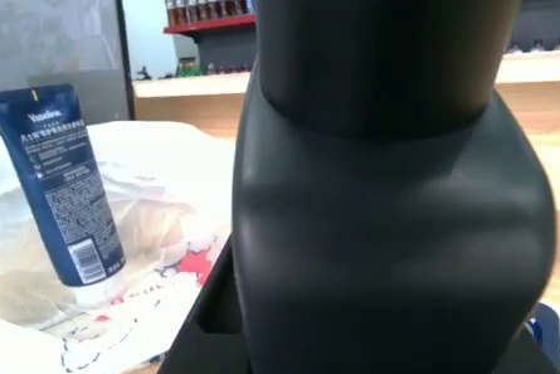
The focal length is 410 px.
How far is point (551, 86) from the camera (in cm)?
42.0
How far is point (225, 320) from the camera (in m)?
0.089
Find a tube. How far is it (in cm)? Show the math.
Pixel: (59, 188)
Edges: (27, 88), (105, 279)
Size in pixels = sqrt((105 - 27)^2 + (279 - 88)^2) = 206 px
Physical size: about 16.7 cm
Distance from the camera = focal length * physical size / size in pixels = 410 * 16.7 / 206 = 33.2 cm
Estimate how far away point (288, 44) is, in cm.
4.6
